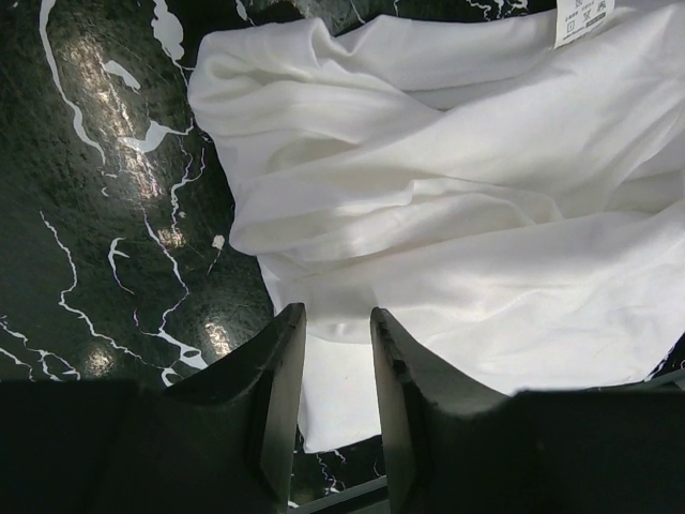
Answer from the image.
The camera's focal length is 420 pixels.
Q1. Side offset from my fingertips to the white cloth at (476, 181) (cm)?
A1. right by 5.5 centimeters

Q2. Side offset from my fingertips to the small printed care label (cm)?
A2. right by 8.5 centimeters

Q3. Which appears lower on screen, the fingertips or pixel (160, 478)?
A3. pixel (160, 478)

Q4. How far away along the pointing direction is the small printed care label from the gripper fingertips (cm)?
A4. ~7.6 centimeters

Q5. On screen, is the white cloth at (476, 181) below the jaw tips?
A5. no

